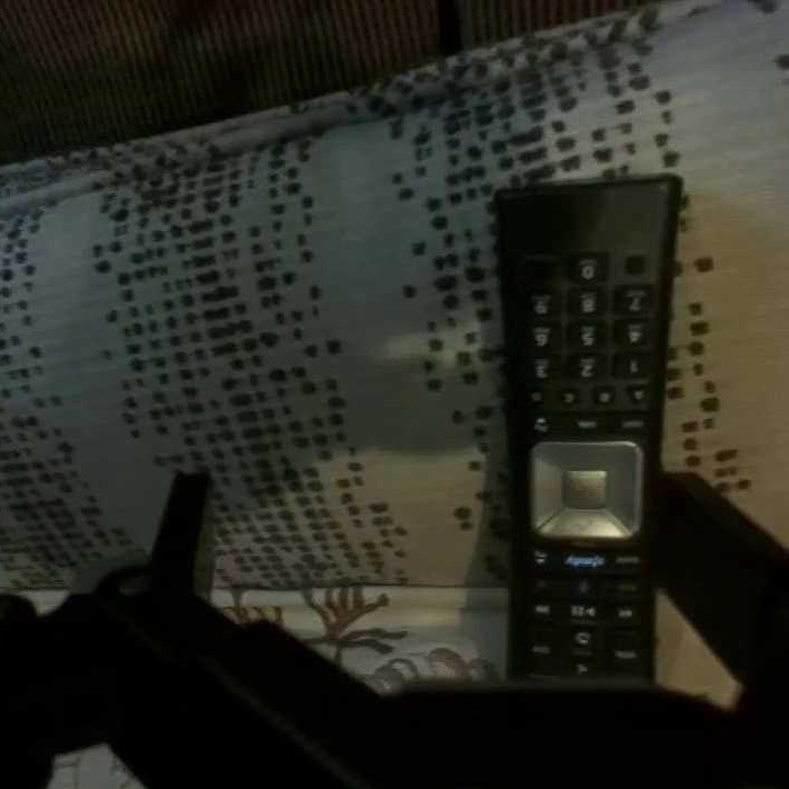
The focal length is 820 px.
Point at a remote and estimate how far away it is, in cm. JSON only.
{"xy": [589, 357], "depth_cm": 24.8}
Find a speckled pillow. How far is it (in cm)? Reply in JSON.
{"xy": [233, 310], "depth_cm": 29.1}
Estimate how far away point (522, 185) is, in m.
0.251
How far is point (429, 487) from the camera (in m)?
0.296
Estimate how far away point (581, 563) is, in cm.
26.4
